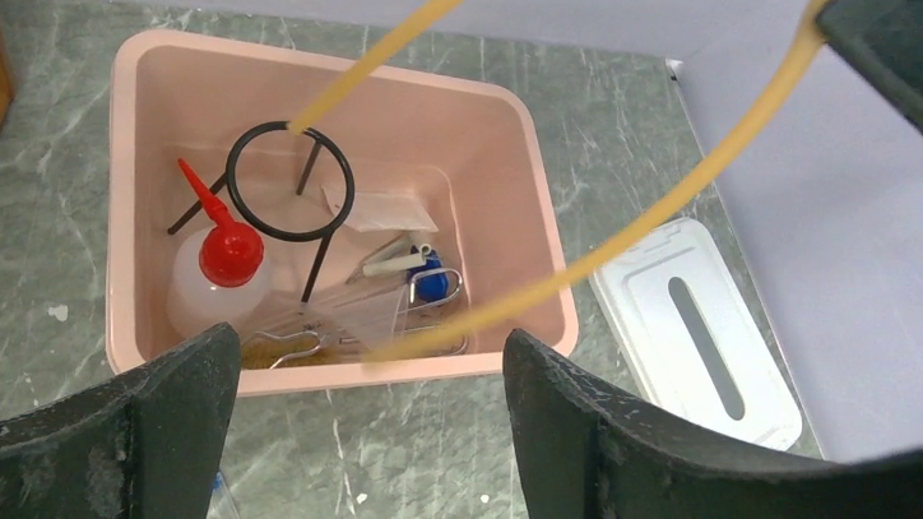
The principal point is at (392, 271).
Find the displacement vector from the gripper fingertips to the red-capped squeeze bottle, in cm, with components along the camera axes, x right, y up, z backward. (-9.4, 0.8, -17.0)
